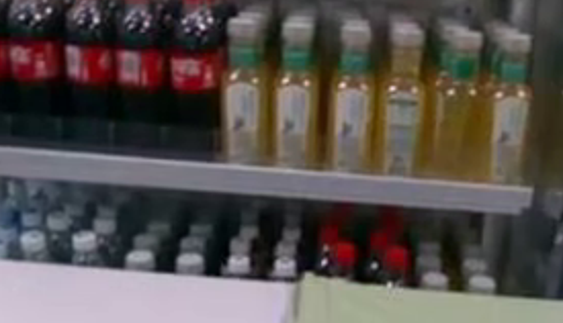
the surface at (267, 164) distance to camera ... 97.0 centimeters
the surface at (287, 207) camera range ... 120.7 centimeters
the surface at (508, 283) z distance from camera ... 98.7 centimeters
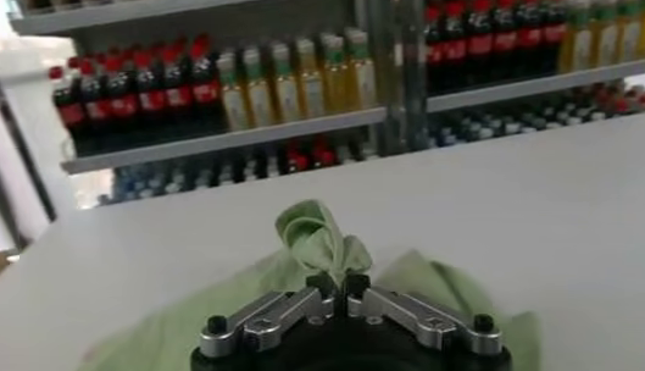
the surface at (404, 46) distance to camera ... 98.0 centimeters
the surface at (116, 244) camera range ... 48.4 centimeters
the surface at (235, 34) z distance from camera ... 131.5 centimeters
